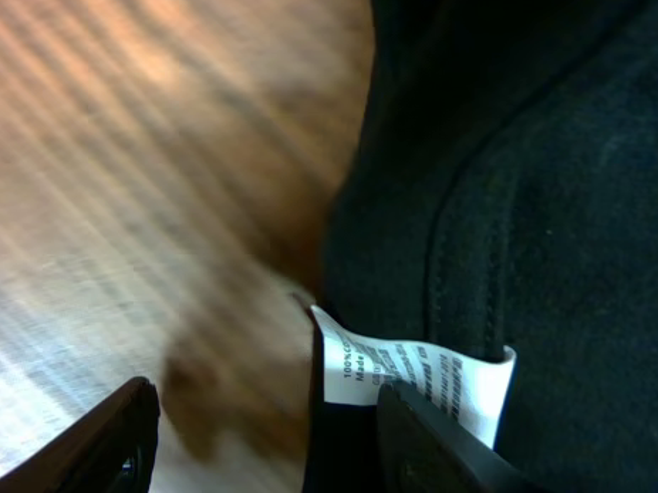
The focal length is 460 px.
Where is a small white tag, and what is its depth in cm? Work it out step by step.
Pixel: (461, 381)
Edge pixels: (325, 351), (504, 398)
Apparent size = sqrt((504 - 325)^2 + (398 - 351)^2) = 185 px
Real size: about 4.1 cm
Depth = focal length * real size / apparent size = 460 * 4.1 / 185 = 10.2 cm
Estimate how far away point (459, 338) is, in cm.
10.1
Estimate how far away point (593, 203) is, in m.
0.107
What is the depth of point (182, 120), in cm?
10.1
